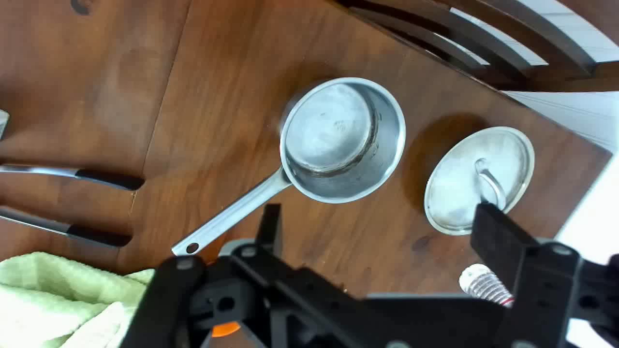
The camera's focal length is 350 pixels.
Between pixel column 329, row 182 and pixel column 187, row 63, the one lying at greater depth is pixel column 329, row 182.
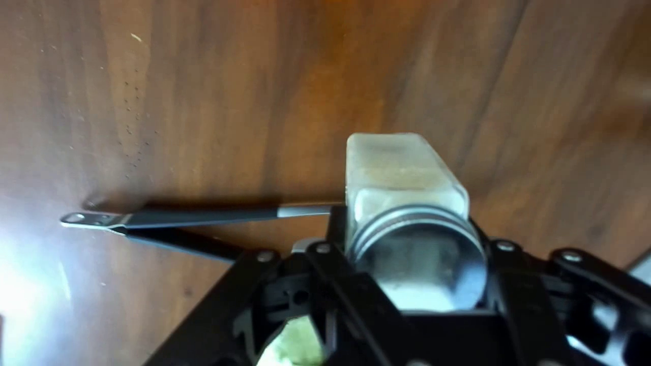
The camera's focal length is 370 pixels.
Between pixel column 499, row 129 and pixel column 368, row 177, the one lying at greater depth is pixel column 499, row 129.
